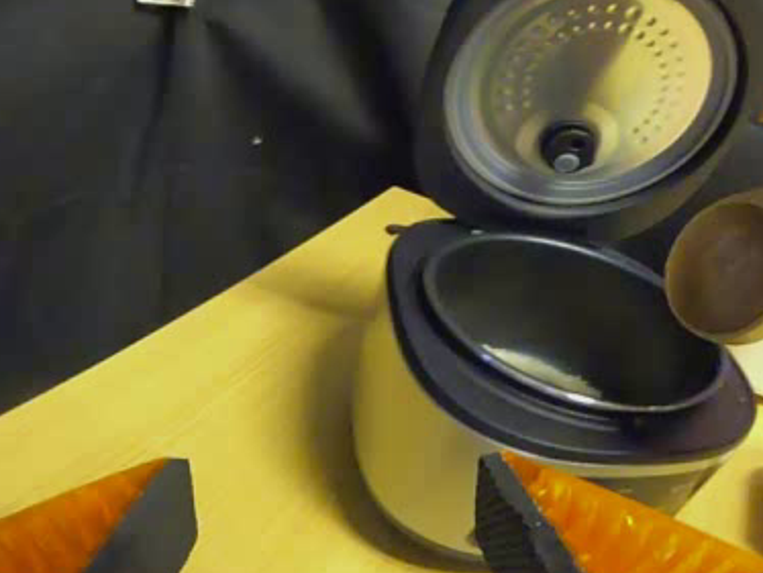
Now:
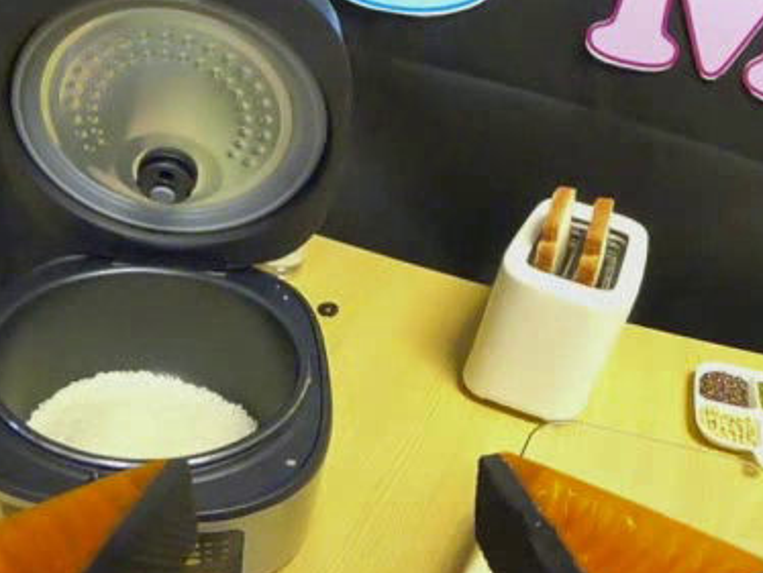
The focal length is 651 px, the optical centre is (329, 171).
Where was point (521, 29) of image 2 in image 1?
hidden
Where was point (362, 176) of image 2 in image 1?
hidden
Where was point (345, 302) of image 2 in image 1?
hidden
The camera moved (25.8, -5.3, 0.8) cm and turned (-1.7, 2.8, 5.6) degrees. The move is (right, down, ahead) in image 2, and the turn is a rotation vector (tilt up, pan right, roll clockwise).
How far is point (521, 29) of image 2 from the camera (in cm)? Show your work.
Same point in image 1: hidden, so can't triangulate
Estimated depth ≈ 75.3 cm
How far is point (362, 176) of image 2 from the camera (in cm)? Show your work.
Same point in image 1: hidden, so can't triangulate
Estimated depth ≈ 88.5 cm
